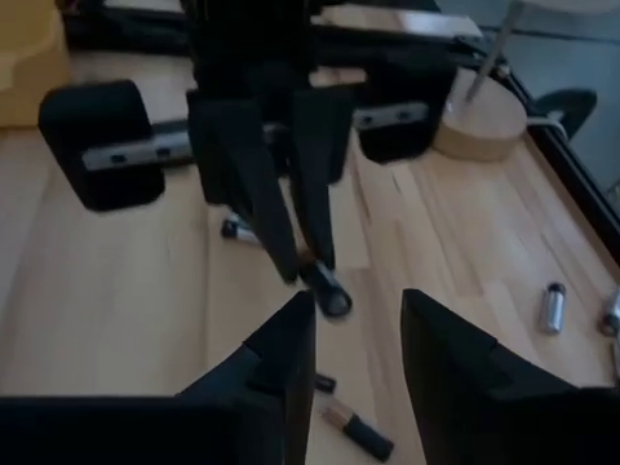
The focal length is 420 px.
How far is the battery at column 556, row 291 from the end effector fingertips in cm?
roughly 32.3 centimetres
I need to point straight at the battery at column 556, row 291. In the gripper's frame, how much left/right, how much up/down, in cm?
right: 20.2 centimetres and down: 11.7 centimetres
